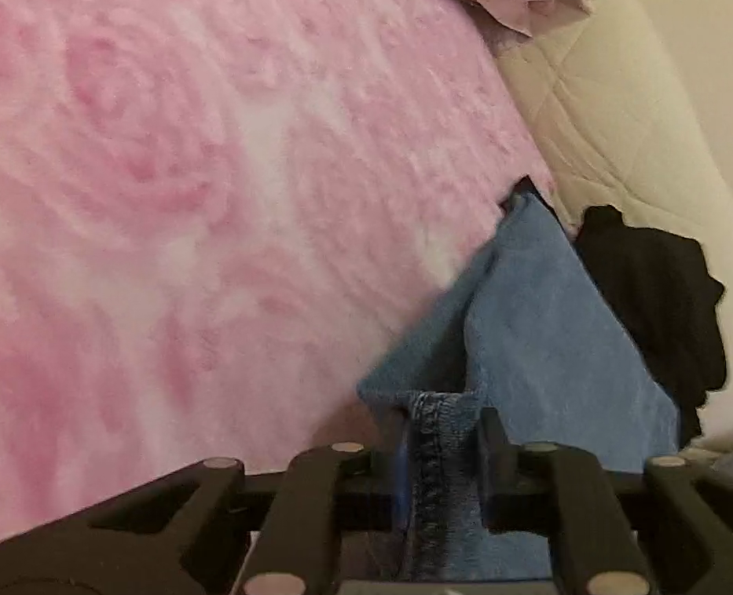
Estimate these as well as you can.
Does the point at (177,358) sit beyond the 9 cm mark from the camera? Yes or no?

Yes.

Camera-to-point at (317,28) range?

36.9 cm.

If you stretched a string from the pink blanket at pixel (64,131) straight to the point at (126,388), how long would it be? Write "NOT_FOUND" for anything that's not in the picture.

8.4 cm.

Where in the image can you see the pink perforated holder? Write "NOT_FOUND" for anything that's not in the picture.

NOT_FOUND

